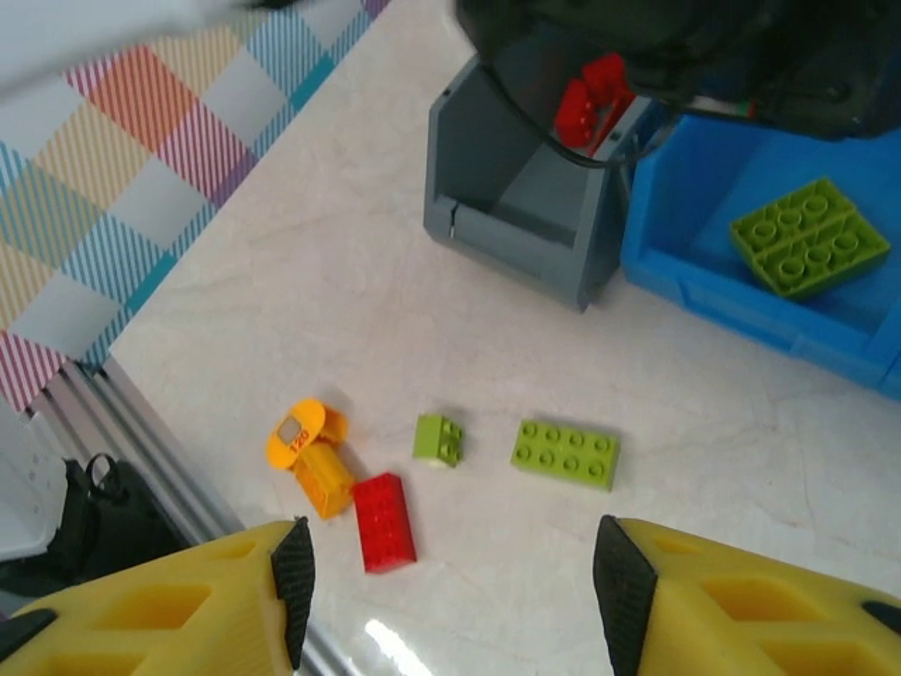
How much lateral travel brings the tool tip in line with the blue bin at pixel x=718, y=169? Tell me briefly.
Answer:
Approximately 182 millimeters right.
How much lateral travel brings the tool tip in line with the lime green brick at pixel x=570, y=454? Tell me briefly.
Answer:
Approximately 78 millimeters right.
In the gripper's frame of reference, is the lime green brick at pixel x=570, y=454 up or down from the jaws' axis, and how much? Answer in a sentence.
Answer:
It's 148 millimeters down in the gripper's frame.
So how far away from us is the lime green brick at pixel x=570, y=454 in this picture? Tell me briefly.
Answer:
Roughly 351 millimeters.
